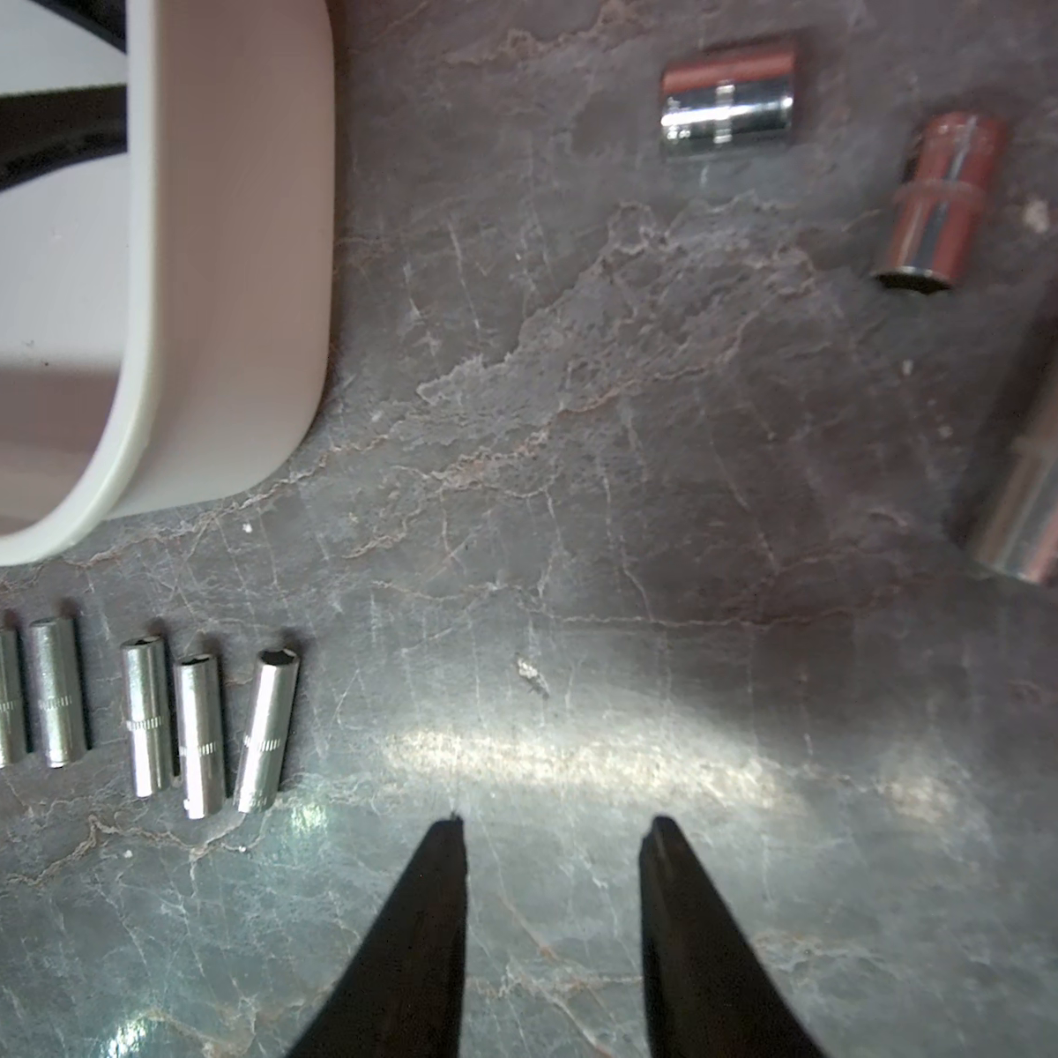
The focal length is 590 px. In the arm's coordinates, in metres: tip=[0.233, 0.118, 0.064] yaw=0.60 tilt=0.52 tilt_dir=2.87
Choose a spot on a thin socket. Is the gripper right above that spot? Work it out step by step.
Thin socket: at (275, 681)
Going straight down, the gripper lands at: (625, 723)
Error right in the picture ~ -0.101 m
Error up in the picture ~ 0.001 m
Picture right, in the arm's axes = (cos(yaw), sin(yaw)) = (cos(0.60), sin(0.60)) = (0.825, 0.565)
Picture up, in the arm's axes = (-sin(yaw), cos(yaw)) = (-0.565, 0.825)
Move = error right * picture right + error up * picture up = -0.101 * (0.825, 0.565) + 0.001 * (-0.565, 0.825) = (-0.084, -0.056) m
Goal = tip + move = (0.233, 0.118) + (-0.084, -0.056) = (0.149, 0.062) m
Distance to move = sqrt((-0.084)**2 + (-0.056)**2) = 0.101 m
Lined up (within 0.02 m)? 0.101 >= 0.02, so no
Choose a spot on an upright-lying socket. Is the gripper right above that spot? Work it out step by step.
Upright-lying socket: at (198, 670)
Going straight down, the gripper lands at: (625, 723)
Error right in the picture ~ -0.132 m
Error up in the picture ~ 0.000 m
Picture right, in the arm's axes = (cos(yaw), sin(yaw)) = (cos(0.60), sin(0.60)) = (0.825, 0.565)
Picture up, in the arm's axes = (-sin(yaw), cos(yaw)) = (-0.565, 0.825)
Move = error right * picture right + error up * picture up = -0.132 * (0.825, 0.565) + 0.000 * (-0.565, 0.825) = (-0.109, -0.075) m
Goal = tip + move = (0.233, 0.118) + (-0.109, -0.075) = (0.124, 0.043) m
Distance to move = sqrt((-0.109)**2 + (-0.075)**2) = 0.132 m
Lined up (within 0.02 m)? 0.132 >= 0.02, so no
